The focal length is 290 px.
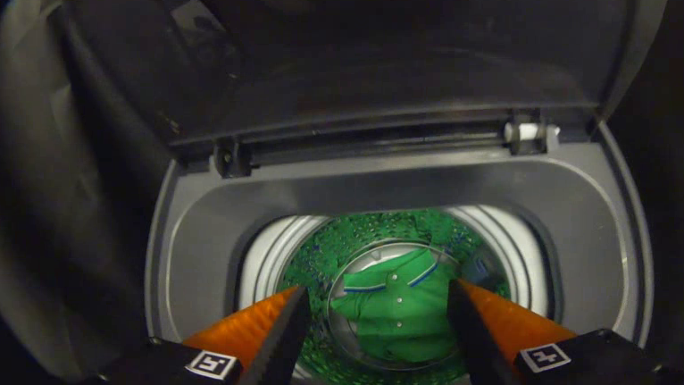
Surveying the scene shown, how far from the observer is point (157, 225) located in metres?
0.224

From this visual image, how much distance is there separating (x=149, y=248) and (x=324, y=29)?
0.246 metres

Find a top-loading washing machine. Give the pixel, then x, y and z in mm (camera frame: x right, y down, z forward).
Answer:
[208,263], at (-122, 75, 233)

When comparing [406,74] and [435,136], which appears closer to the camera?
[406,74]

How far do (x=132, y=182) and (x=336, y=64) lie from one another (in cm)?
67.2

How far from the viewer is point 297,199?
0.244m

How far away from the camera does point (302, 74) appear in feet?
0.558

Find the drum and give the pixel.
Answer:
(512, 241)

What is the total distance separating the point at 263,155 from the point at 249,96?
61 mm

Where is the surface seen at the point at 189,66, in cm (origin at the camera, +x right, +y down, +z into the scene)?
(-11.4, -9.9, 16.7)

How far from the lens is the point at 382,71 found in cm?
16.2

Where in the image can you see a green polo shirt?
(396, 313)

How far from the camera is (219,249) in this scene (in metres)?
0.247

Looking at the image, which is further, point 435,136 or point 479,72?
point 435,136

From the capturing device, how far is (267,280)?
0.872 ft

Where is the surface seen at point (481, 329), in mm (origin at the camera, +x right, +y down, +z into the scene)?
(54, 65, 94)

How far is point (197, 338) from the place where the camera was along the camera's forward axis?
0.091 meters

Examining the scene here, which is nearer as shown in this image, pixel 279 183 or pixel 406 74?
pixel 406 74

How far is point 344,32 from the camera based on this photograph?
0.459 ft

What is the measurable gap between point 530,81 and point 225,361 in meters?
0.231
